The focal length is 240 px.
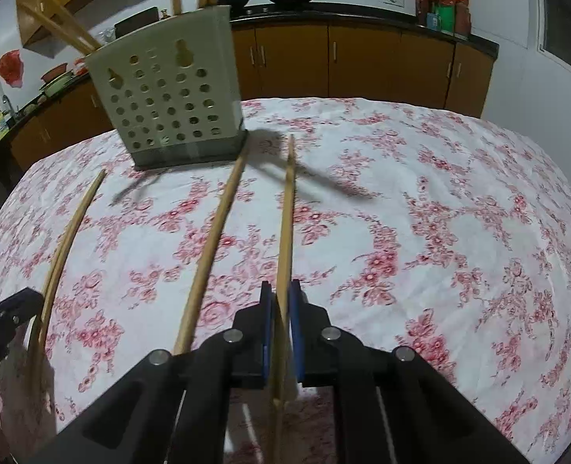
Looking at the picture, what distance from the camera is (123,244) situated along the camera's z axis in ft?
0.52

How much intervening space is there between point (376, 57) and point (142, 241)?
142.4cm

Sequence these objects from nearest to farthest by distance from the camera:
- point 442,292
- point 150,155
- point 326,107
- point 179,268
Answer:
point 442,292 → point 179,268 → point 150,155 → point 326,107

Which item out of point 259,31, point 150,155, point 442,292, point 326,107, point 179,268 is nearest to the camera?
point 442,292

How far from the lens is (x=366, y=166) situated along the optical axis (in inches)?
8.03

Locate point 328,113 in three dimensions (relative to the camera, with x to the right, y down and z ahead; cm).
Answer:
(5.4, -14.8, 27.5)

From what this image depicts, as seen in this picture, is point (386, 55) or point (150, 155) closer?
point (150, 155)

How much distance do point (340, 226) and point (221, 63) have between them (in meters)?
0.15

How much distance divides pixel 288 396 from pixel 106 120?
189.1 centimetres

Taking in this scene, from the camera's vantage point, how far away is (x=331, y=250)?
0.15m

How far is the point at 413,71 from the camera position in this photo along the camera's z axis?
1034mm

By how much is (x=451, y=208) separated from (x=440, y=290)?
0.08 meters

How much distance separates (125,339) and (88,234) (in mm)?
121

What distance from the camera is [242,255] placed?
150mm

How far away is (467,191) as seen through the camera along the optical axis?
0.18 metres

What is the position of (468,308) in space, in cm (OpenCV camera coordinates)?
(11.5, 4.8, 11.3)

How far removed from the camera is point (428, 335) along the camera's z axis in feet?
0.35

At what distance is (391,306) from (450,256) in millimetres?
61

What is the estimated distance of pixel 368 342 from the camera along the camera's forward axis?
111mm

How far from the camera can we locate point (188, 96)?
0.17 meters

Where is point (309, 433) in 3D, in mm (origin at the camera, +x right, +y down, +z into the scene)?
(12, 95, 84)

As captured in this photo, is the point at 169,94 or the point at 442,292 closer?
the point at 442,292

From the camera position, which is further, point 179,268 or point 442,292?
point 179,268
